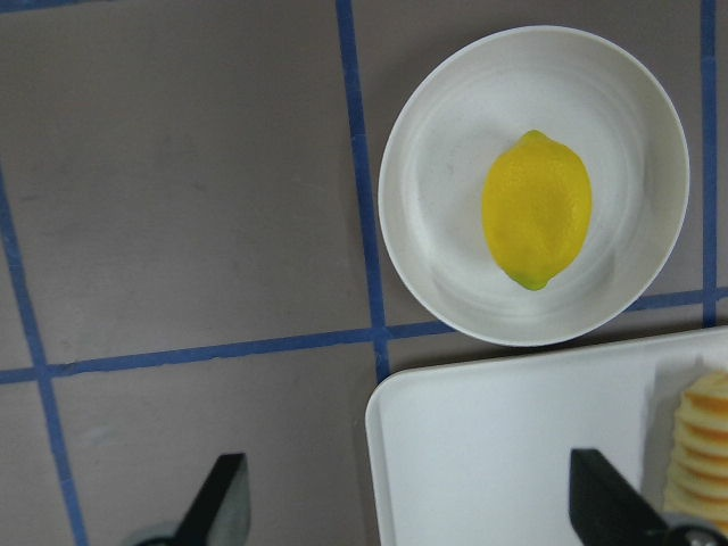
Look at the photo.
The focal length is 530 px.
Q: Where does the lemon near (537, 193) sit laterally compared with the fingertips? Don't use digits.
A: Three inches right.
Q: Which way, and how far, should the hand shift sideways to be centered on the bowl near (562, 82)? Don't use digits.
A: Four inches right.
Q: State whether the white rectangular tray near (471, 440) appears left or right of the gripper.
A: Right.
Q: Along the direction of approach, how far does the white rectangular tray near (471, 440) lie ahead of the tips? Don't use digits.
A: Nine inches.
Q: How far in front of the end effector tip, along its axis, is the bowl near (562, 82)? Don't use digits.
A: Eight inches.
